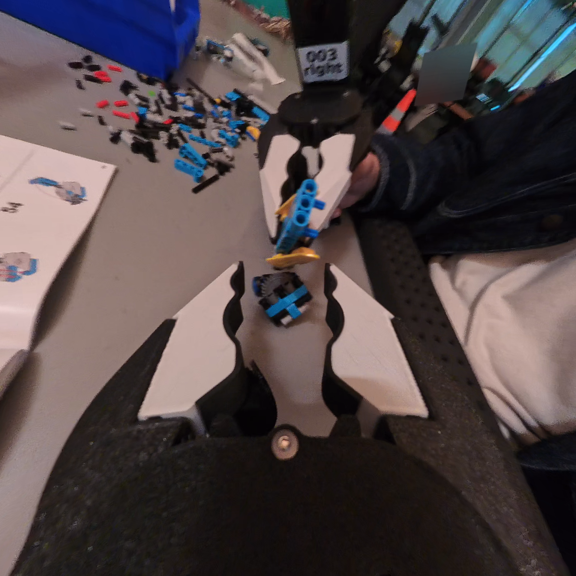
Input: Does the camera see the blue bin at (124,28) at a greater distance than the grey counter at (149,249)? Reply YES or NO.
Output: YES
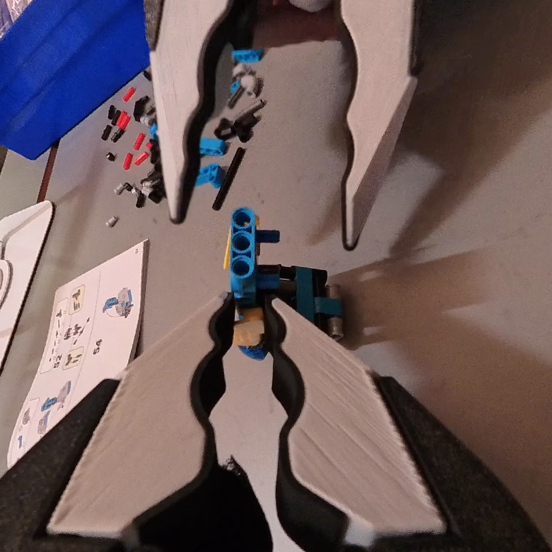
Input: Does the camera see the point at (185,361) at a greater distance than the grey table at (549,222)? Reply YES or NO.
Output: NO
